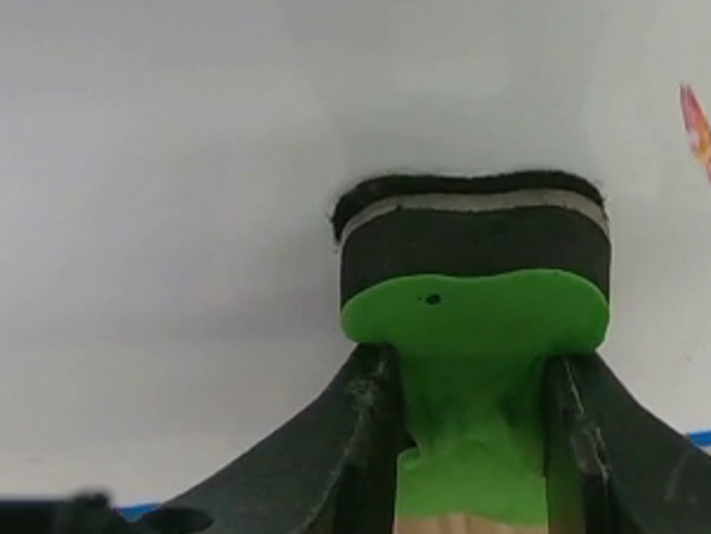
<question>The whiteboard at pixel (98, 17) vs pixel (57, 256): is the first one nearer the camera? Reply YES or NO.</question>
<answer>YES</answer>
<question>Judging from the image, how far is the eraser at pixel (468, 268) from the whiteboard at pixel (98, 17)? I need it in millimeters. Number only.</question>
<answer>54</answer>
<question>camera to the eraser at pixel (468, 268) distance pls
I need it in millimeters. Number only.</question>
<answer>121</answer>
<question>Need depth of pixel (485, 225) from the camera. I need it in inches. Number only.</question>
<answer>4.8</answer>
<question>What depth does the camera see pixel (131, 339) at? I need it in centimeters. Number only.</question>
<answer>16.2</answer>
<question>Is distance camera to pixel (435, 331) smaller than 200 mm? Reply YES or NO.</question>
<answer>YES</answer>
